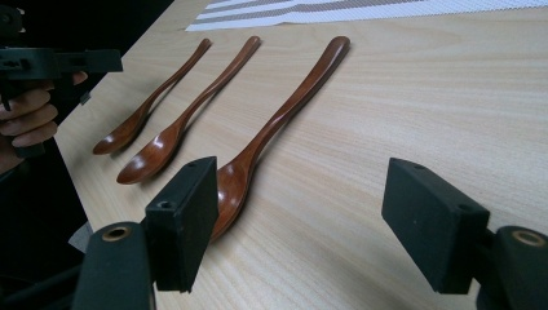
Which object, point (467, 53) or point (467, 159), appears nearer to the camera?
point (467, 159)

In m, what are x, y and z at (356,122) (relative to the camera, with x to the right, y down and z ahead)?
(0.048, -0.019, 0.161)

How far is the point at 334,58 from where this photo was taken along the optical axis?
0.192 meters

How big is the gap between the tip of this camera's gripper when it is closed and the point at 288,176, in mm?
53

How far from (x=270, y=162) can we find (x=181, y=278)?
11.4 cm

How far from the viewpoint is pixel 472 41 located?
148 millimetres

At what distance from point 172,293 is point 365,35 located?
0.690 ft

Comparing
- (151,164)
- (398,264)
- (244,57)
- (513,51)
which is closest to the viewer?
(398,264)

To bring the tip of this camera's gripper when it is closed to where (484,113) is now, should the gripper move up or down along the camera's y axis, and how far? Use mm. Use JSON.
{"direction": "up", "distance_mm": 28}

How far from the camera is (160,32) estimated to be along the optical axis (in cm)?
50.0

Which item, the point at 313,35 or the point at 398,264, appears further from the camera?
the point at 313,35

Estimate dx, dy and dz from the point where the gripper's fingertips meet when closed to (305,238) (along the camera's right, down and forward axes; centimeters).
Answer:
(0.7, 3.3, 2.6)

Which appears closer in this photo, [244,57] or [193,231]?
[193,231]

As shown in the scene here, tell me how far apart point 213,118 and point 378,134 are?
0.479 ft

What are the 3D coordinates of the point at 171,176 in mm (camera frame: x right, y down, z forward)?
(-84, 17, 231)

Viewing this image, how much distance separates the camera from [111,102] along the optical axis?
0.428 metres

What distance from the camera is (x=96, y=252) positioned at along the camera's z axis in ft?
0.198

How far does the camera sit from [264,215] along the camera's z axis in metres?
0.160

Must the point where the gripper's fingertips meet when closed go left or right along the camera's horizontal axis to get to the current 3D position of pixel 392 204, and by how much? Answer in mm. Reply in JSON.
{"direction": "right", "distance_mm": 30}

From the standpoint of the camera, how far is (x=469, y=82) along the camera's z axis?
13.7 centimetres

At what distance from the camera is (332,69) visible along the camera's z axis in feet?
0.631

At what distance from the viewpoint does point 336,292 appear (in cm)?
11.8

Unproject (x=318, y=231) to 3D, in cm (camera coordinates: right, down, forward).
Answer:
(2.2, 3.7, 13.7)

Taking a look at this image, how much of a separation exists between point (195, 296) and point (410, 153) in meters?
0.136

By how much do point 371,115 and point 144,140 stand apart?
0.236m

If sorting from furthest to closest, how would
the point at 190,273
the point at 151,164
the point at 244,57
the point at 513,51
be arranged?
the point at 244,57 → the point at 151,164 → the point at 513,51 → the point at 190,273

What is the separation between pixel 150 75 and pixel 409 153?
37.5 centimetres
